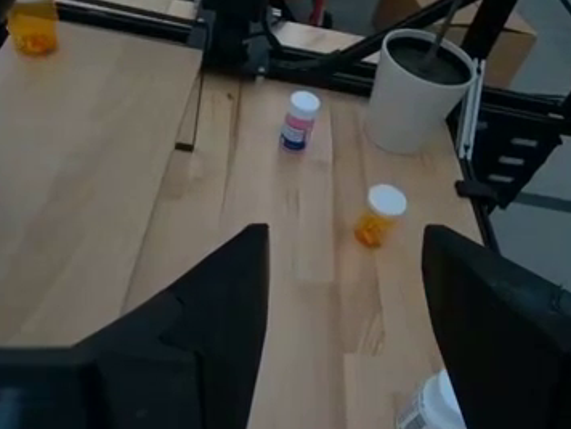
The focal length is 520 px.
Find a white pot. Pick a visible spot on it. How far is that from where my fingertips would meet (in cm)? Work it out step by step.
Where the fingertips would meet: pixel (354, 253), depth ≈ 11.0 cm
White pot: pixel (411, 103), depth ≈ 68.4 cm
Forward = object depth - fingertip depth = 68.4 - 11.0 = 57.4 cm
Right of the fingertips ≈ 12.8 cm
Down from the fingertips ≈ -9.6 cm
Total distance = √(forward² + right² + down²) = √(57.4² + 12.8² + (-9.6)²) = 59.6 cm
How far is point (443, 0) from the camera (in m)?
0.738
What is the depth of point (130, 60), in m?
0.527
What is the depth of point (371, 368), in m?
0.512
